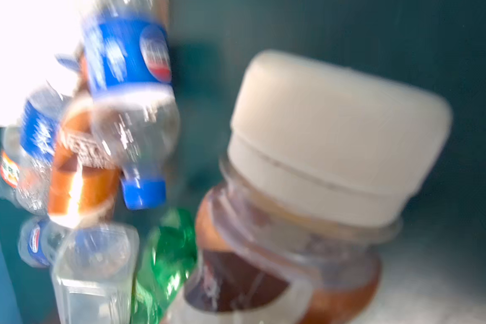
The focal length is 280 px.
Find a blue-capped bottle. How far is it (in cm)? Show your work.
Position in the image: (124, 19)
Opposite edges: (88, 85), (170, 77)
Size in the image = sqrt((170 - 88)**2 + (85 - 77)**2) = 82 px
True size ~ 5.5 cm
Distance from the camera = focal length * true size / size in the image = 280 * 5.5 / 82 = 18.8 cm
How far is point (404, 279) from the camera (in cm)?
13.4
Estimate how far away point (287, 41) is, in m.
0.158
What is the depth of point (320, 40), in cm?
14.7
